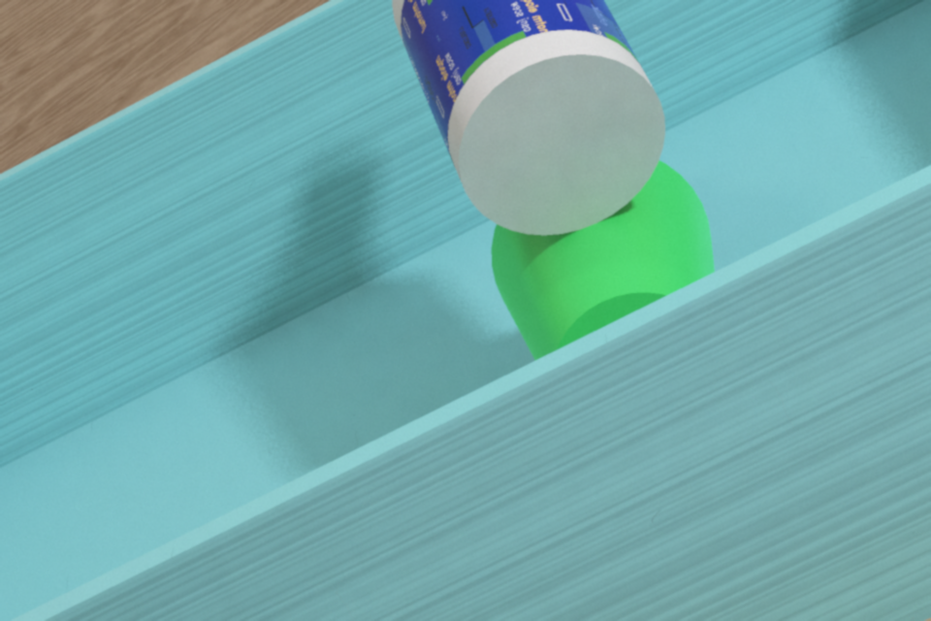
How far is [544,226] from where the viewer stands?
30.29 inches

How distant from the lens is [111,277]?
1008 millimetres

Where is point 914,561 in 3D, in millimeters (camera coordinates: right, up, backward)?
(122, -68, -635)

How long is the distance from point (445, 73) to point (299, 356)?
0.834 ft

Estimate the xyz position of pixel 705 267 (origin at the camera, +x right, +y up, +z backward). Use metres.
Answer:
(0.080, 0.014, -0.778)

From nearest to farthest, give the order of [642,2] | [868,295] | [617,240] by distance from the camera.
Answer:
[868,295] < [617,240] < [642,2]

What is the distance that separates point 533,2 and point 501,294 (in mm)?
117

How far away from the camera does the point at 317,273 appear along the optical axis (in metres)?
1.014

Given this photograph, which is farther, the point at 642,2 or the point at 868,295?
the point at 642,2

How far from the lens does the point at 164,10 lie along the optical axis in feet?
13.315

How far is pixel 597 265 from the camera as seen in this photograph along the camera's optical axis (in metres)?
0.753

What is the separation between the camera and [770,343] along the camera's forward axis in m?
0.604

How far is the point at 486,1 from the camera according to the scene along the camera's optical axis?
76.3 cm

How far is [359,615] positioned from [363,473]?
0.044 meters

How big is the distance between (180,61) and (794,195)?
10.773 feet

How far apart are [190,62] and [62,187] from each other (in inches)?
123.92

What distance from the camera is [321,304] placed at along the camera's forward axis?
102.1 cm

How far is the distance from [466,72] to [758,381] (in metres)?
0.185

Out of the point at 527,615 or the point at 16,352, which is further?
the point at 16,352

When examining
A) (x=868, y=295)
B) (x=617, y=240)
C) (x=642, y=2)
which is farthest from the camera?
(x=642, y=2)

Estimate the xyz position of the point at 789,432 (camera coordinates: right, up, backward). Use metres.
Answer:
(0.086, -0.032, -0.616)

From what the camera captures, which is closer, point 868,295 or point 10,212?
point 868,295

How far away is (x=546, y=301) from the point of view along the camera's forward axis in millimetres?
761
